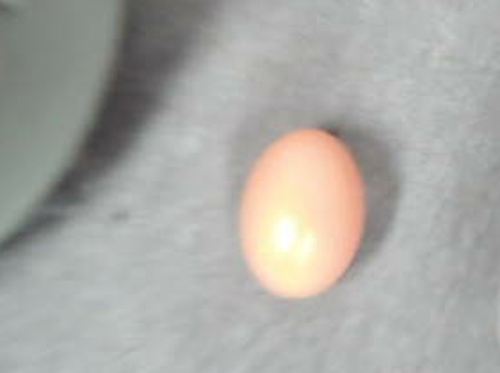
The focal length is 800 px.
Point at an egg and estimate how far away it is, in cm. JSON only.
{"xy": [303, 212], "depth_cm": 26.8}
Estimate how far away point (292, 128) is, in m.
0.32
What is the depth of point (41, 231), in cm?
33.1
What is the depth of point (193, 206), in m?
0.32
